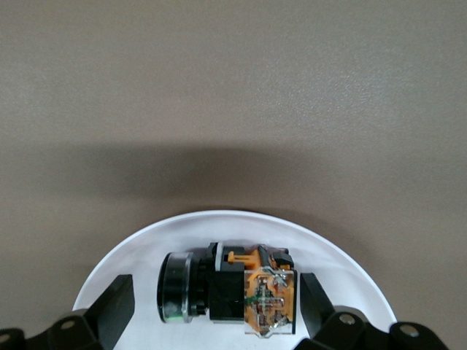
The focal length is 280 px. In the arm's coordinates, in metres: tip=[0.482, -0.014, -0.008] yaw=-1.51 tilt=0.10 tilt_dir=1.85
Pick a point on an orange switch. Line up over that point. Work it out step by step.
Orange switch: at (228, 290)
Going straight down, the gripper lands at: (216, 278)
Gap right in the image ≈ 0.011 m
Gap up in the image ≈ 0.009 m (measured parallel to the ground, though from here the point appears below the landing spot)
Image right, in the arm's axes = (cos(yaw), sin(yaw)) = (cos(-1.51), sin(-1.51)) = (0.061, -0.998)
Image up, in the arm's axes = (-sin(yaw), cos(yaw)) = (0.998, 0.061)
Move = gap right · image right + gap up · image up = 0.011 · (0.061, -0.998) + 0.009 · (0.998, 0.061) = (0.010, -0.010) m
New position = tip + move = (0.482, -0.014) + (0.010, -0.010) = (0.492, -0.024) m
Length of the move = √(0.010² + (-0.010)²) = 0.014 m
Lined up already (within 0.02 m)? 0.014 < 0.02, so yes
